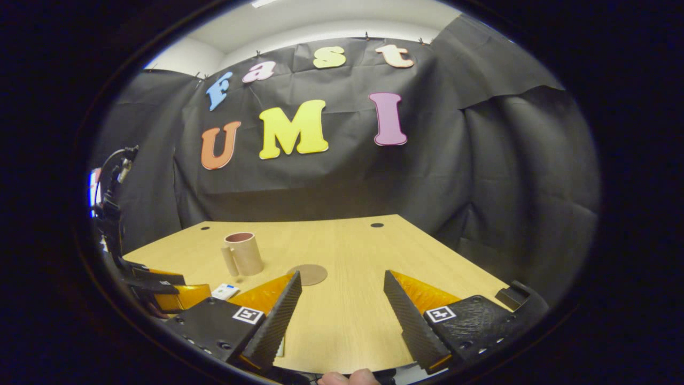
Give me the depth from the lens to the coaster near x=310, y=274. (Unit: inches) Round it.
13in.
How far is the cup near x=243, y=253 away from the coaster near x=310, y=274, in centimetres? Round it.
15cm.
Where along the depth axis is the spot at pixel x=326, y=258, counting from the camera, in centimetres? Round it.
42cm.
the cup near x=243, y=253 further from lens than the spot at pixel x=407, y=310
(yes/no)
Yes.
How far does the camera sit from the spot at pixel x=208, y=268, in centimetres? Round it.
31cm.
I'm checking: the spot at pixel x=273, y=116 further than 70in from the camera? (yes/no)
No.
